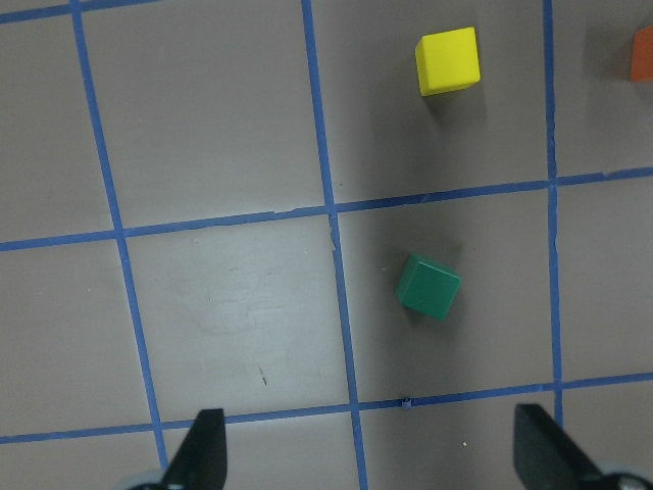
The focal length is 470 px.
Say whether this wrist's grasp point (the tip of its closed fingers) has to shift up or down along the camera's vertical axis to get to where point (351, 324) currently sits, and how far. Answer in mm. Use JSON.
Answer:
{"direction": "down", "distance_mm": 31}

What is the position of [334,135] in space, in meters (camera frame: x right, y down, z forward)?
(0.005, -0.119, 0.503)

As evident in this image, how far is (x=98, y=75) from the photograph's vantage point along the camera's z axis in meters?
0.49

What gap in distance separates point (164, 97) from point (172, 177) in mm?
83

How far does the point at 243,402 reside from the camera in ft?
1.85

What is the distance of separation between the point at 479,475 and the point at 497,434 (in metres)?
0.06

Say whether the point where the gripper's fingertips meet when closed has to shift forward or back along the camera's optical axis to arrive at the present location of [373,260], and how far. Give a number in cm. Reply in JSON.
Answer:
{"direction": "forward", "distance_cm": 36.8}

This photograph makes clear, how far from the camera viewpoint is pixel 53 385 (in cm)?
56.2

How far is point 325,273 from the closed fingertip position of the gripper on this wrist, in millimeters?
373

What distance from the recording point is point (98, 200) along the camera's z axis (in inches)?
20.44

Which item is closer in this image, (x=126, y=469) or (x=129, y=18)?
(x=129, y=18)

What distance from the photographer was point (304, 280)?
0.53 meters

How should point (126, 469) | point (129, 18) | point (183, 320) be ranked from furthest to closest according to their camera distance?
point (126, 469)
point (183, 320)
point (129, 18)

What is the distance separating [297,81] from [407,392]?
1.220ft

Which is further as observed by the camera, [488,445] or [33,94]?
[488,445]

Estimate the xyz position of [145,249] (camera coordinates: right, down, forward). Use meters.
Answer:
(-0.205, 0.003, 0.529)

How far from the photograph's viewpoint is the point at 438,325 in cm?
54.1

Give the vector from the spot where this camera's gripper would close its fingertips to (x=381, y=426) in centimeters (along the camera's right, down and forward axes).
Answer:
(5.0, 15.7, 40.6)

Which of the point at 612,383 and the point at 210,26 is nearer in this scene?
the point at 210,26

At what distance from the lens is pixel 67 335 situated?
1.803ft

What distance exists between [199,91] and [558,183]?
1.295ft

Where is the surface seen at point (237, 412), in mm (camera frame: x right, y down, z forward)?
(-110, 198, 565)

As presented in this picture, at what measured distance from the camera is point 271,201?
1.697ft

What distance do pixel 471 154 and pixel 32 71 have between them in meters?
0.47

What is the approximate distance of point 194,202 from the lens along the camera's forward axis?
0.52 m

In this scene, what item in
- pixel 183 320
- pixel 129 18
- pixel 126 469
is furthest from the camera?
pixel 126 469

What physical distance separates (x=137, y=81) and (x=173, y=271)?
206 millimetres
